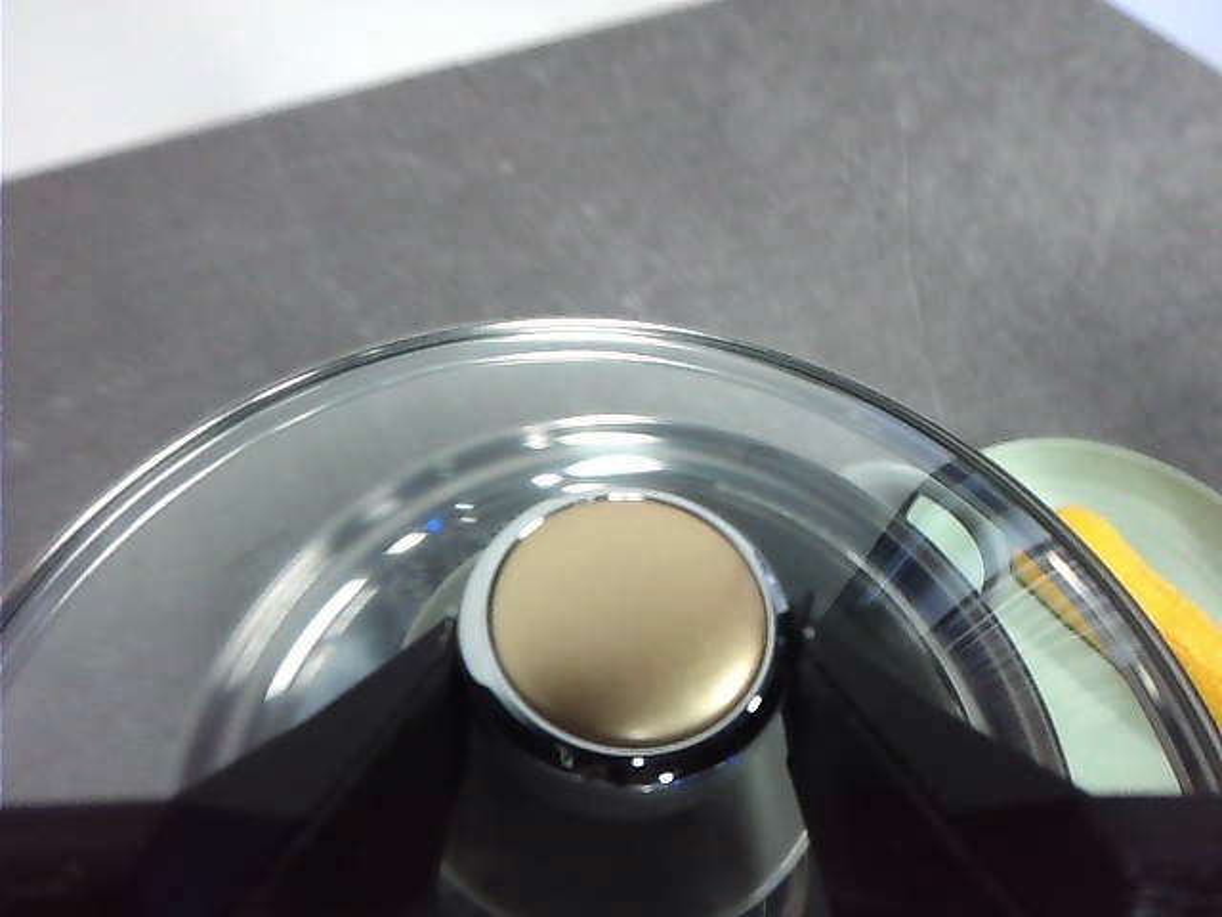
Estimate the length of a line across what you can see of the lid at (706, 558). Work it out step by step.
Actual size ≈ 19.5 cm
Endpoints: (38, 566), (1086, 554)
Size in the image = √((1086 - 38)² + (566 - 554)²) = 1048 px
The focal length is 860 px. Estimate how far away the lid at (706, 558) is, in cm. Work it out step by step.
Depth = focal length · actual size / size in the image = 860 · 19.5 / 1048 = 16.0 cm
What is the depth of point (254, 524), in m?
0.174
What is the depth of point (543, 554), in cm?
11.3
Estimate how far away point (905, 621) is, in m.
0.170
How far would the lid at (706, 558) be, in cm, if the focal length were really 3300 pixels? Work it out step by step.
Depth = focal length · actual size / size in the image = 3300 · 19.5 / 1048 = 61.4 cm
